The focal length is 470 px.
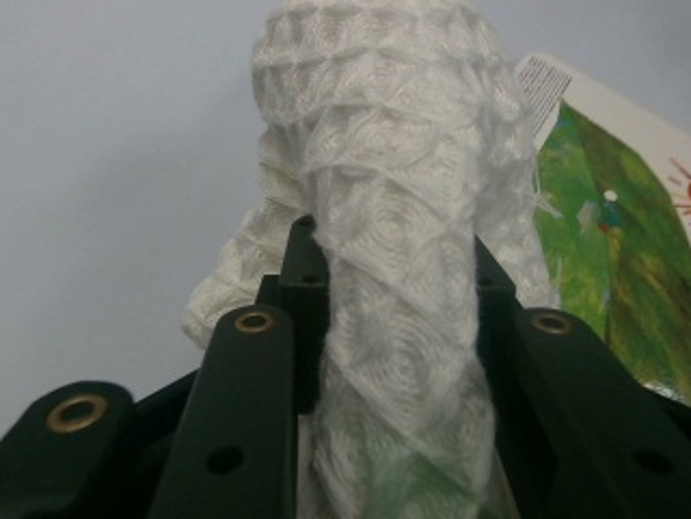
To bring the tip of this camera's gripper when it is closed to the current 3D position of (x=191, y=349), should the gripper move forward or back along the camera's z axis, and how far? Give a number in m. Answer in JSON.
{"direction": "forward", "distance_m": 0.052}

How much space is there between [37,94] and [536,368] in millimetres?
222

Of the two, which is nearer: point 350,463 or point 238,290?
point 350,463

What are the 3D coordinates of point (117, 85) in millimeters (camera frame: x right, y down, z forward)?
(-99, -76, 204)

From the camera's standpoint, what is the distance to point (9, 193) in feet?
0.585

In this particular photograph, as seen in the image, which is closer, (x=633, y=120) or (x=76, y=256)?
(x=76, y=256)

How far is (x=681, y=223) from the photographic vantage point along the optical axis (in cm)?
19.5

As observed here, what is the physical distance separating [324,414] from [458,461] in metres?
0.022

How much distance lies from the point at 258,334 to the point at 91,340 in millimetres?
115

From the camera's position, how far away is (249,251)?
126 millimetres

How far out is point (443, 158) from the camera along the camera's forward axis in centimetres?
8.0

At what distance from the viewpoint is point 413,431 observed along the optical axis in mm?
69

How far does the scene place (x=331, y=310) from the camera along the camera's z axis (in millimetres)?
80

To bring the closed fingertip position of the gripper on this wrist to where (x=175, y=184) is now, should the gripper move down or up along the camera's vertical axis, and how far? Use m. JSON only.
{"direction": "up", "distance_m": 0.032}

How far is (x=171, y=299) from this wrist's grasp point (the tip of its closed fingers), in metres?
0.094

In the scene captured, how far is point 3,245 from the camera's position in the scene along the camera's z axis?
0.558 ft

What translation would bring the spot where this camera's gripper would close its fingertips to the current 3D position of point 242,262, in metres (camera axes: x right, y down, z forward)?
(-0.038, -0.001, 0.014)

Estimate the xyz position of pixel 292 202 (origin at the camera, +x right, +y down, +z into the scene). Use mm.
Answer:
(-13, -15, 119)

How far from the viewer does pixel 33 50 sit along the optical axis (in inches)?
8.13

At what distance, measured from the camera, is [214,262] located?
0.580 feet

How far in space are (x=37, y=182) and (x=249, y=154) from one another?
82 mm

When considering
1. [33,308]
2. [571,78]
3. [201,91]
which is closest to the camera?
[33,308]

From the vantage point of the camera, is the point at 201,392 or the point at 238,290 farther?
the point at 238,290

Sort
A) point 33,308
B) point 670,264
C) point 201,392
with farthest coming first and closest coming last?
point 670,264, point 33,308, point 201,392

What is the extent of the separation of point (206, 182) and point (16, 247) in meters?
0.072

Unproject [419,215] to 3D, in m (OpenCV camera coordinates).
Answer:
(0.012, -0.007, 0.076)

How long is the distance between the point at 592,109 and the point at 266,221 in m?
0.181
